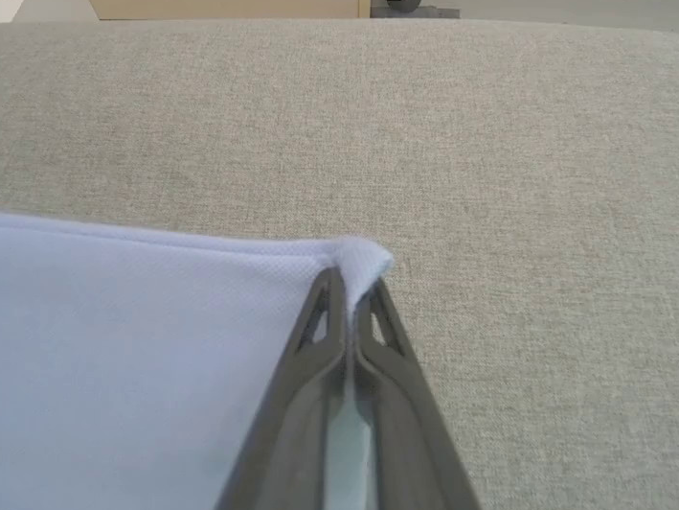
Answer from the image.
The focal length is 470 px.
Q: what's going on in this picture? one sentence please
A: a dark gripper is pinching the corner of a pale bluish-white piece of fabric above a grey-beige woven surface.
Q: depth from camera for the surface at (570, 175)
Report lengths in centimetres.
A: 22 cm
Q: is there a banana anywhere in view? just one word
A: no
Q: Check whether the distance from the camera to the garment located at (7, 355) is below 30 cm. Yes or no?
A: yes
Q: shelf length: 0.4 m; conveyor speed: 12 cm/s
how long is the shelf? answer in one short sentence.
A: the shelf is 0.4 m long.
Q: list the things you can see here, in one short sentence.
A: there's a pale piece of cloth, a dark two-fingered gripper, a grey-beige textured surface, and bits of some background items at the top edge.
Q: How far away from the viewer does the surface at (25, 155) sit, in centimetres?
A: 22 cm
Q: How far into the scene is the surface at (222, 168), counting from the camera, in centimetres?
A: 22 cm
